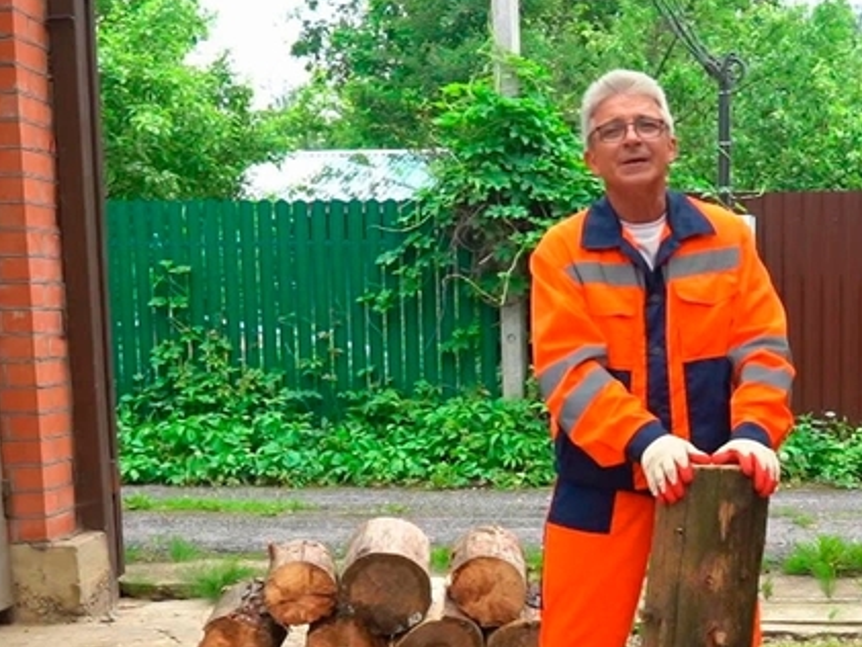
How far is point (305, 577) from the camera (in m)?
5.180
